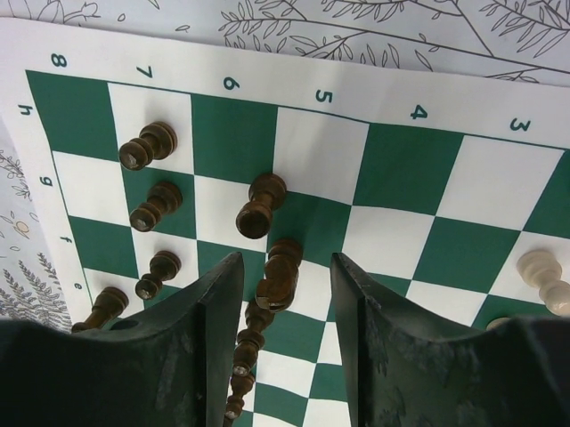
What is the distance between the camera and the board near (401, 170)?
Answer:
I'd say 5.7 in.
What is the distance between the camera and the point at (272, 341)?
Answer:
I'd say 8.3 in.
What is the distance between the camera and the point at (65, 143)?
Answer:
I'd say 6.5 in.
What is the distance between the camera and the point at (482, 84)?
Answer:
I'd say 4.9 in.
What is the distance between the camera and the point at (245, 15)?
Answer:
I'd say 5.0 in.
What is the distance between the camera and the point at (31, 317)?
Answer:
I'd say 9.7 in.
